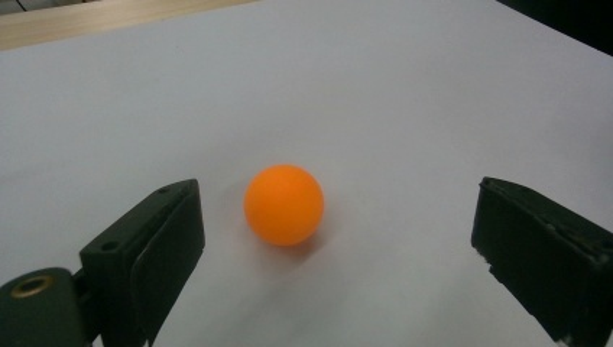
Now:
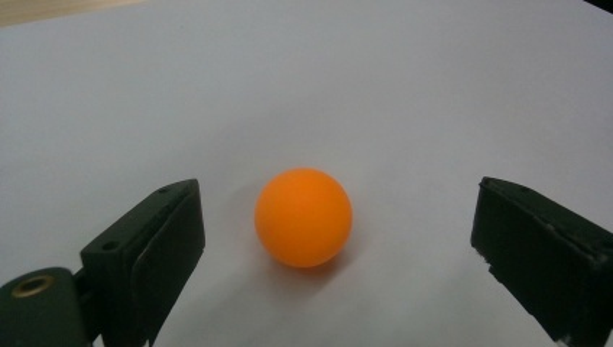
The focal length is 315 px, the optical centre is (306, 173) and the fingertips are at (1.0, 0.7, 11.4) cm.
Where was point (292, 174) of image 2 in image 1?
[275, 170]
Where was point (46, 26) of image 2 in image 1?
[49, 48]
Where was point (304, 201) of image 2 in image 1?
[284, 192]
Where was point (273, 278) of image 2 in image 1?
[260, 257]
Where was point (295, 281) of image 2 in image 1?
[277, 257]
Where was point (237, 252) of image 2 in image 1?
[229, 238]
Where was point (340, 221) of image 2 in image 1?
[315, 210]
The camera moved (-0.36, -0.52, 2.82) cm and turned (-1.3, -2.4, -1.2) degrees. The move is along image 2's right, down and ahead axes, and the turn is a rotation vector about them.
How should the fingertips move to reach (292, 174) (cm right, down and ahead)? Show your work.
Same point in image 1: (275, 170)
Lens distortion: small, but the shift is too small to rely on once the turn is undone
Depth by eye ≈ 12.3 cm
Right of the camera = (x − centre x) × depth / focal length = (292 − 306) × 12.3 / 315 = -0.5 cm
Down from the camera = (y − centre y) × depth / focal length = (174 − 173) × 12.3 / 315 = 0.0 cm
From the fingertips = (right, down, depth) − fingertips = (-0.5, 0.0, 12.3) − (1.0, 0.7, 11.4) = (-1.5, -0.7, 0.9) cm
If I closed now, would that point be between the fingertips? maybe
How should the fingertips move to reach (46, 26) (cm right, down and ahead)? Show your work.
Same point in image 1: (49, 48)
Lens distortion: small
Corrected for the turn = (49, 48) rotated by (1.3, 2.4, 1.2) degrees = (71, 39)
Shift in x = 71 − 46 = 25 px
Pixels from centre = 71 − 306 = -235 px
Depth = (focal length × move right − pixels from centre × move ahead) / shift = (315 × (-0.36) − (-235) × 2.82) / 25 = (-113.4 − (-662.7)) / 25 = 549.3 / 25 = 22.0 cm
Right of the camera ≈ -18.3 cm
Down from the camera ≈ -10.4 cm
From the fingertips = (right, down, depth) − fingertips = (-18.3, -10.4, 22.0) − (1.0, 0.7, 11.4) = (-19.3, -11.1, 10.6) cm
If I closed now, would that point be between the fingertips? no
